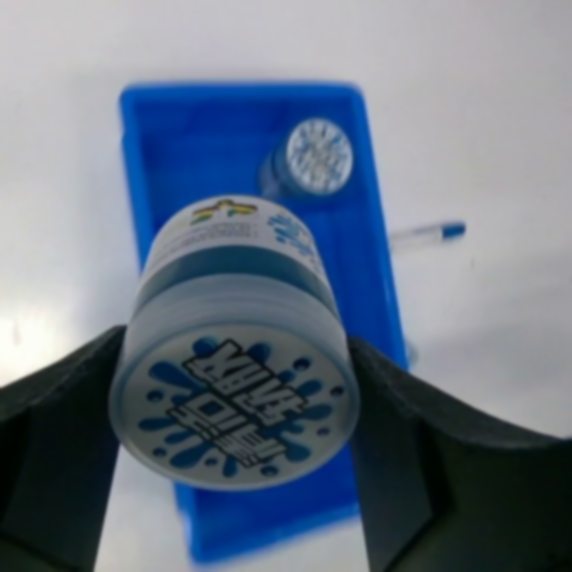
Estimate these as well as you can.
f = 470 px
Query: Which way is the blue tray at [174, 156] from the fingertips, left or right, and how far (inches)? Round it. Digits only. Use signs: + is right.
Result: -3
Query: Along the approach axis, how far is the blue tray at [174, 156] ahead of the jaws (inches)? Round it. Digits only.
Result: 11
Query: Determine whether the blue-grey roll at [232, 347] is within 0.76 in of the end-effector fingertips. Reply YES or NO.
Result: NO.
